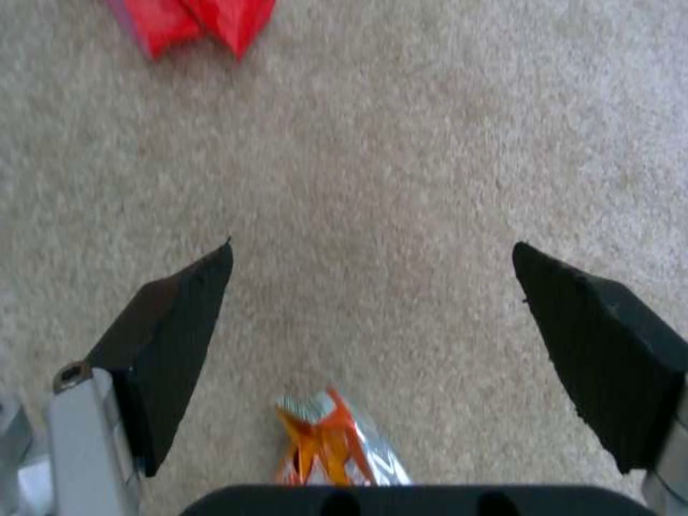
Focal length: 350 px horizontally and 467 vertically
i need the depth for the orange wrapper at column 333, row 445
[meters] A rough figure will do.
0.15 m
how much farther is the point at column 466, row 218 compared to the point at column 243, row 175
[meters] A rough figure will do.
0.04 m
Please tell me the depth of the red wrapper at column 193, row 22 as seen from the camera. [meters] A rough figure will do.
0.21 m
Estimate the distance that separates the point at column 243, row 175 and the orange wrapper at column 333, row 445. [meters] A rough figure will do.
0.13 m
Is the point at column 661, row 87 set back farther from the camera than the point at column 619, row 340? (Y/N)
Y
